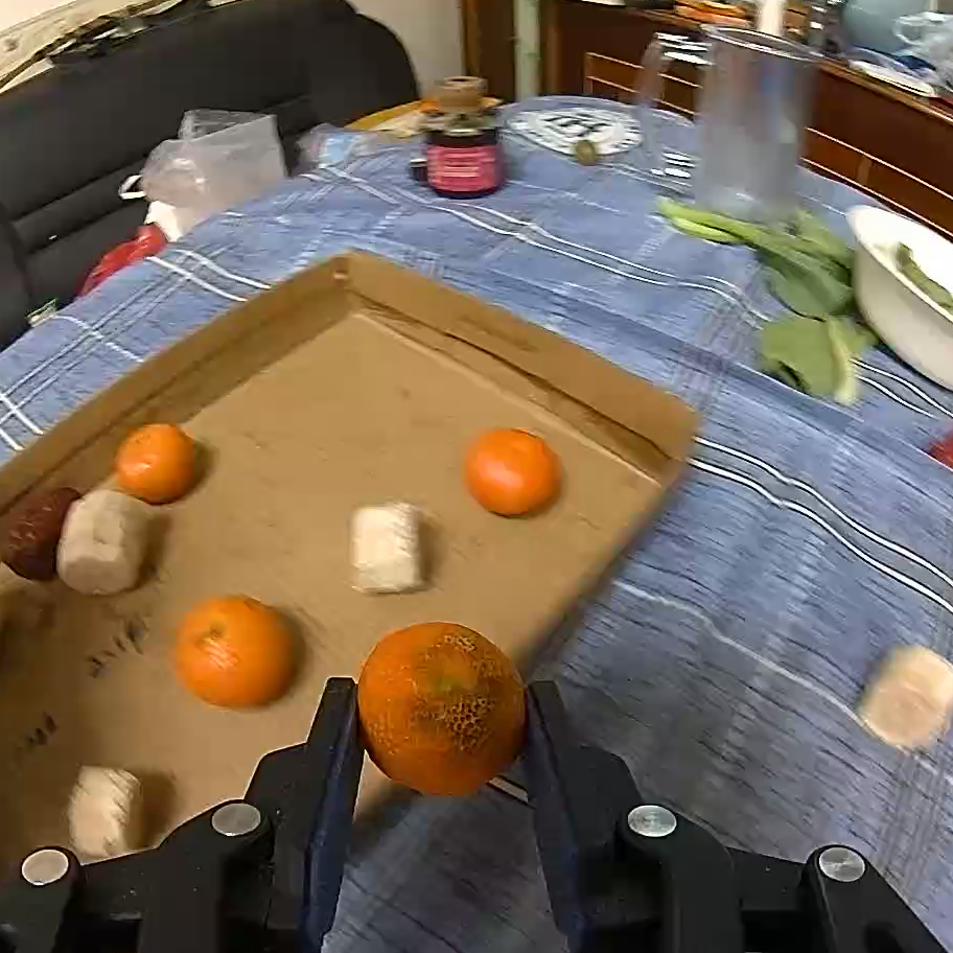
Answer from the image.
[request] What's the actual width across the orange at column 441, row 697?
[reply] Somewhere near 0.03 meters.
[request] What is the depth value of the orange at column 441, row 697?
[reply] It's roughly 0.11 meters from the lens.
